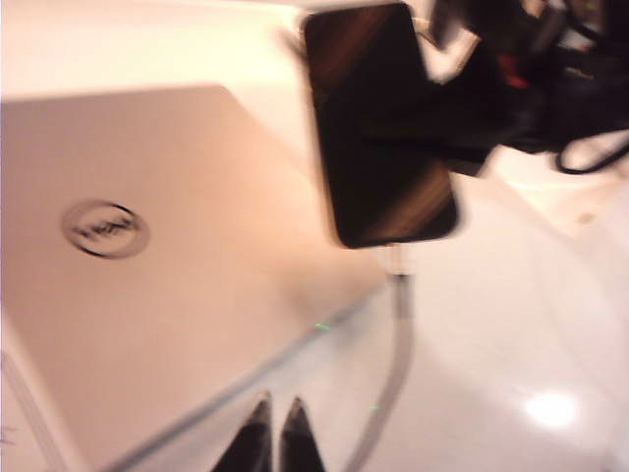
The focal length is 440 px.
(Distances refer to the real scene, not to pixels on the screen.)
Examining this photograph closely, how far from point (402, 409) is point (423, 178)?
5.90 inches

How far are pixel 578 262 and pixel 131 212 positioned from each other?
1.559 ft

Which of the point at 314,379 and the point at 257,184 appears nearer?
the point at 314,379

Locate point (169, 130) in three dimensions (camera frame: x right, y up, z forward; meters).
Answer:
(-0.114, 0.079, 0.333)

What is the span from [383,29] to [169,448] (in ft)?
0.843

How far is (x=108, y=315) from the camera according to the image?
0.752 ft

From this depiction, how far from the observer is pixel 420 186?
0.255 m

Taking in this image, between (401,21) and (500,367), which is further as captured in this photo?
(500,367)

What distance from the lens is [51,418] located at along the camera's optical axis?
0.192 meters

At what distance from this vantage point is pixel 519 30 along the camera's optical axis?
9.70 inches

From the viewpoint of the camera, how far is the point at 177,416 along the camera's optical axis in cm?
21.4

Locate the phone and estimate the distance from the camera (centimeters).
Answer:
[378, 129], 25.8 centimeters

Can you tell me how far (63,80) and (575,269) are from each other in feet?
1.730

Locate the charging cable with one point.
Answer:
(398, 315)

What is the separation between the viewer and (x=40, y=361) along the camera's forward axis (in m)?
0.203

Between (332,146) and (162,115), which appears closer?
(332,146)

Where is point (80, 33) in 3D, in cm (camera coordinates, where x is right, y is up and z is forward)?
(-21.1, 17.7, 38.9)

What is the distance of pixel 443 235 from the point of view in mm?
246

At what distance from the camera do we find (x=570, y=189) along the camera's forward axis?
636 mm
